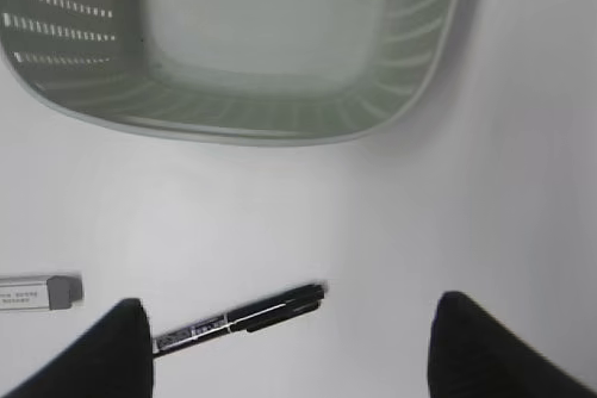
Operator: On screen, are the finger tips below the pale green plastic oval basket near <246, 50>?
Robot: yep
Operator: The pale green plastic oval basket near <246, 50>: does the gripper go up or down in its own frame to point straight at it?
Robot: up
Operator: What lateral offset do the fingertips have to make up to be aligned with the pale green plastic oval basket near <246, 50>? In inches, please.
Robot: 0.7 left
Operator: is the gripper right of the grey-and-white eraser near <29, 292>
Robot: yep
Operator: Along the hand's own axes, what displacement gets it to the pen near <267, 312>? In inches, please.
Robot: 0.4 left; 3.5 down; 5.8 forward
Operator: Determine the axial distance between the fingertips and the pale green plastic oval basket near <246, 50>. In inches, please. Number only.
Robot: 7.2
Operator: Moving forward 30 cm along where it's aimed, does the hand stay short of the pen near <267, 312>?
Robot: nope
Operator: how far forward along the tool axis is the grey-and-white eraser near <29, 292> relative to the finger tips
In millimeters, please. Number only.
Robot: 152
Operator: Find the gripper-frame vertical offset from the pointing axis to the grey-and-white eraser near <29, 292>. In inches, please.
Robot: 3.1 down
